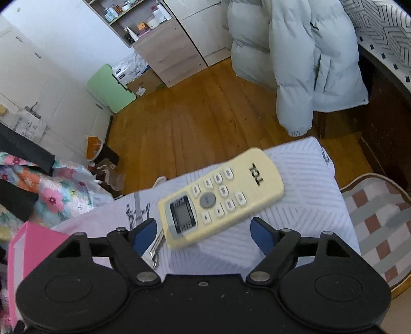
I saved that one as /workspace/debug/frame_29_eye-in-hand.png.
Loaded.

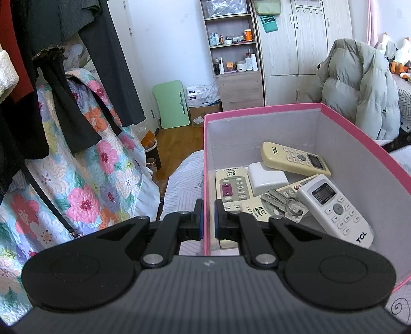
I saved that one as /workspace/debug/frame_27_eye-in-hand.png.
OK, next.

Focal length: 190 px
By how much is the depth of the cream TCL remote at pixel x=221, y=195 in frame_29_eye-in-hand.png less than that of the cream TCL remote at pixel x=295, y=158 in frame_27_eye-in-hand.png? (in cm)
10.0 cm
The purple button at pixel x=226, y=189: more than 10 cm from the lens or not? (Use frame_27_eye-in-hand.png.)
yes
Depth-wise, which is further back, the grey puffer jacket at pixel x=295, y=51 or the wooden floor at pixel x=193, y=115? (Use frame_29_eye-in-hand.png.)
the wooden floor
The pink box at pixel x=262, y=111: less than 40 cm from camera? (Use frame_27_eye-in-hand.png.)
yes
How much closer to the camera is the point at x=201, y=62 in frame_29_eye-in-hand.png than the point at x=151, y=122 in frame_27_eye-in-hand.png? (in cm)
67.9 cm
